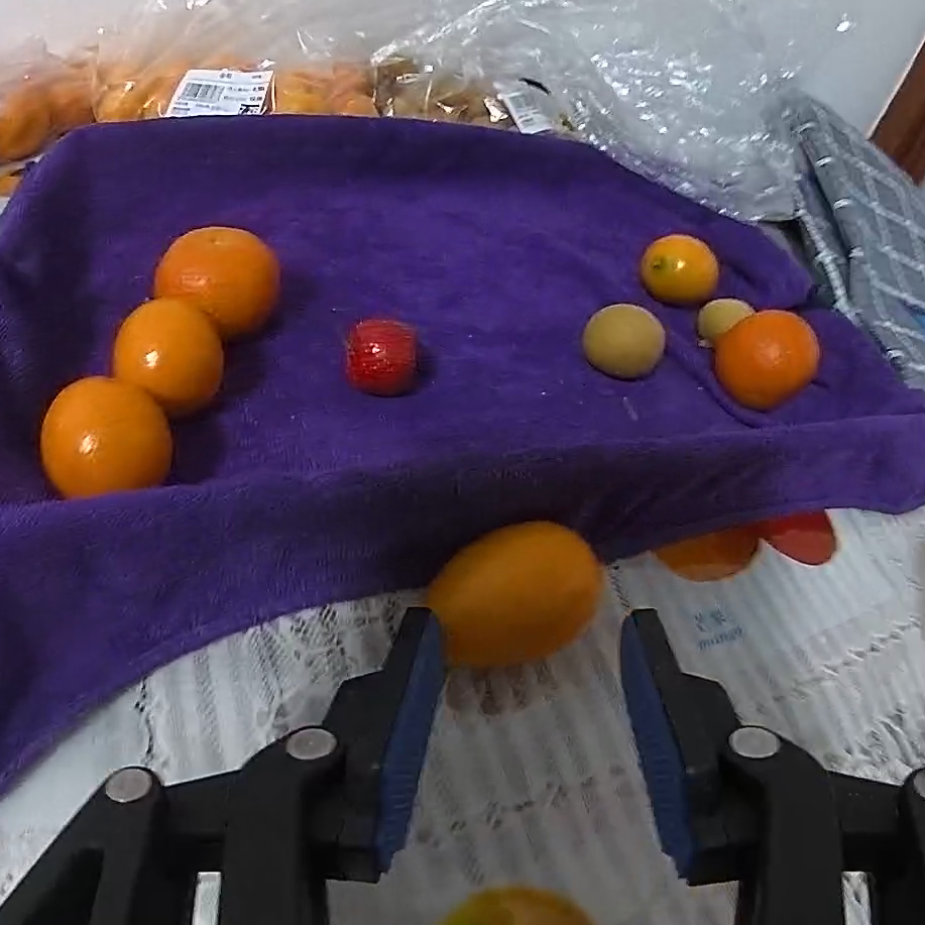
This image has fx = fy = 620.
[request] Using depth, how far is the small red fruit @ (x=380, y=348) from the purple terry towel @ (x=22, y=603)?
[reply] About 0.115 m
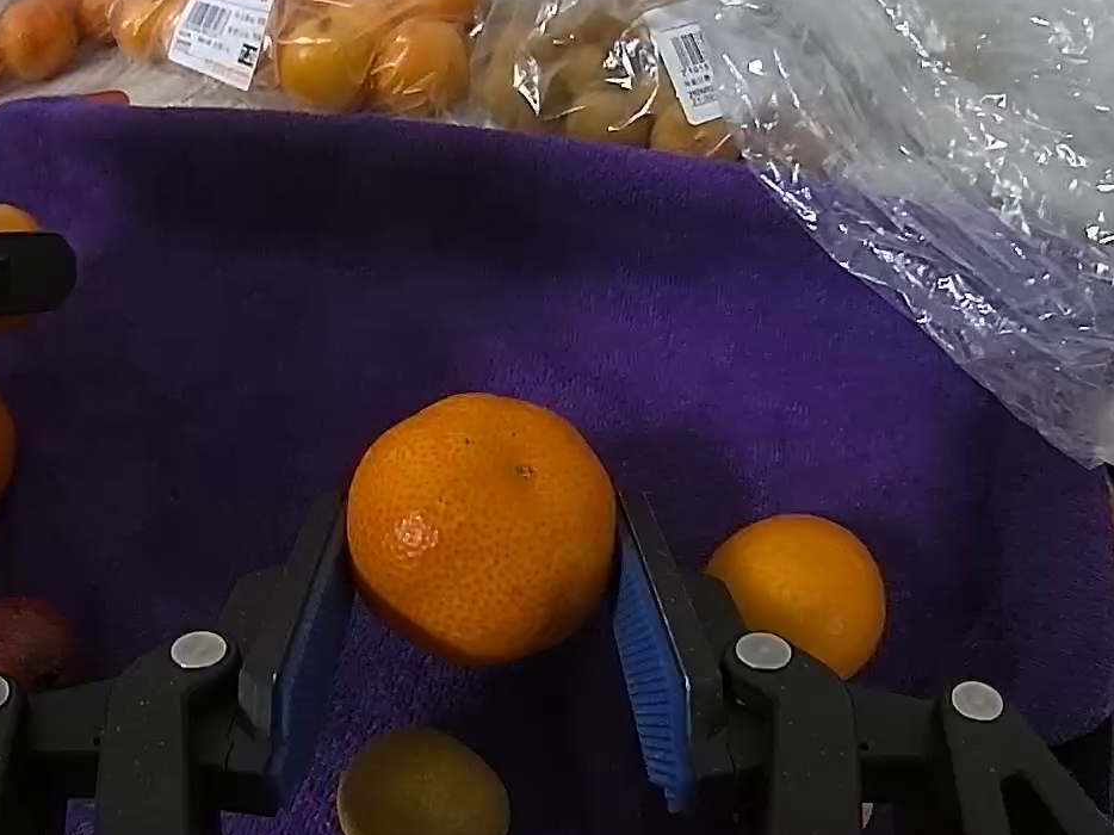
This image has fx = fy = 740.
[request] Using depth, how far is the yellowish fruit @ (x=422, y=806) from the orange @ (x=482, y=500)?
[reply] About 0.050 m
